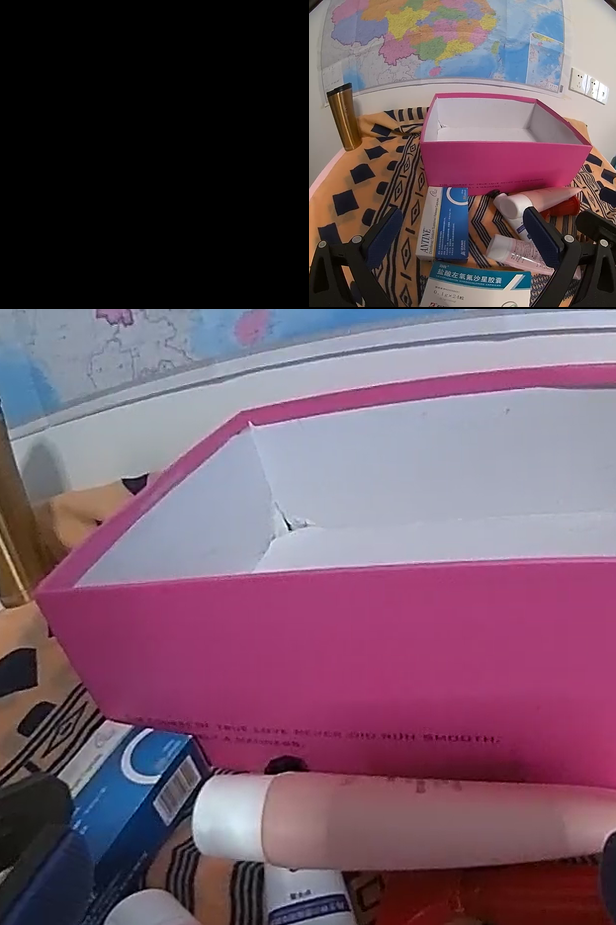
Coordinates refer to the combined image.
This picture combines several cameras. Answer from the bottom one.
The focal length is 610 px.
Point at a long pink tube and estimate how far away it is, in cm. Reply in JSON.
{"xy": [447, 825], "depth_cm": 17.8}
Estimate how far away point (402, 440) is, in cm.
39.6
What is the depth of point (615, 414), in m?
0.336
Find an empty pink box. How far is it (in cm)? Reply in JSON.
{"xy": [417, 672], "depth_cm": 20.7}
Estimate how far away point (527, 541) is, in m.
0.379
